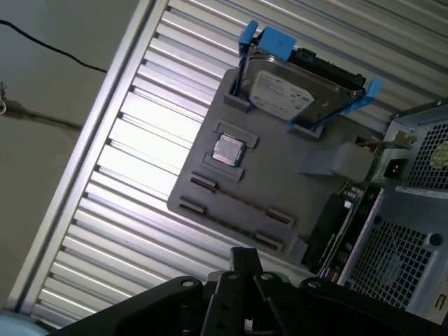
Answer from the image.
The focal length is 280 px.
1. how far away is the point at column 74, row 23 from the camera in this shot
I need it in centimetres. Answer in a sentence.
From where the picture was taken, the point at column 74, row 23 is about 111.7 cm away.
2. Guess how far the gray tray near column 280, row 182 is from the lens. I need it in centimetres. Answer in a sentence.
The gray tray near column 280, row 182 has a depth from the camera of 36.8 cm.
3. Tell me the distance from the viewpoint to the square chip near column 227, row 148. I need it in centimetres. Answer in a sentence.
The square chip near column 227, row 148 has a depth from the camera of 35.5 cm.
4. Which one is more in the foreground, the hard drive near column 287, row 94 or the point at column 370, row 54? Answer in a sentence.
Of the hard drive near column 287, row 94 and the point at column 370, row 54, the one in front from the camera's view is the hard drive near column 287, row 94.
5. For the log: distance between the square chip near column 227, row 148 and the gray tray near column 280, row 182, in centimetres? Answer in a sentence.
The actual distance between the square chip near column 227, row 148 and the gray tray near column 280, row 182 is close to 8.3 cm.
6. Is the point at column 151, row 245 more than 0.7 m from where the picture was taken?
No
